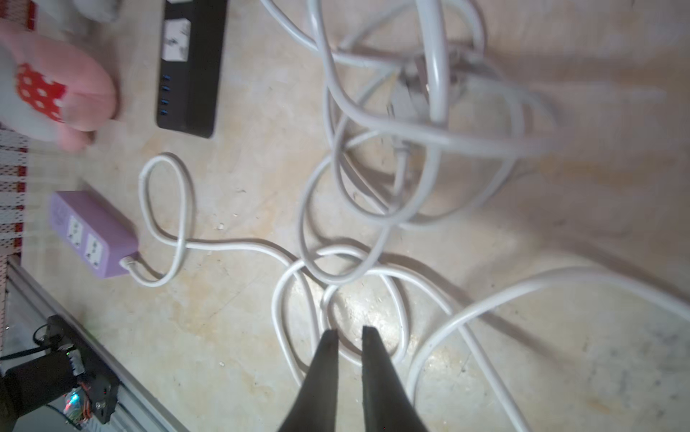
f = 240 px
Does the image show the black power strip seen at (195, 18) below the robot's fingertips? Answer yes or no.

No.

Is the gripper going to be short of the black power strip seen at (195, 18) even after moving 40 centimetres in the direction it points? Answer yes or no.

No.

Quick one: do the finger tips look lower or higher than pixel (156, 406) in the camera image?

Higher.

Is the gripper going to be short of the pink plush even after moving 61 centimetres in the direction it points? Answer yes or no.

No.

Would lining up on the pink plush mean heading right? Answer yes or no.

No.

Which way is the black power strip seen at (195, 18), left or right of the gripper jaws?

Left.

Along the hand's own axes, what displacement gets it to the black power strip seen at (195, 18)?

14.3 centimetres left, 13.7 centimetres up and 21.0 centimetres forward.

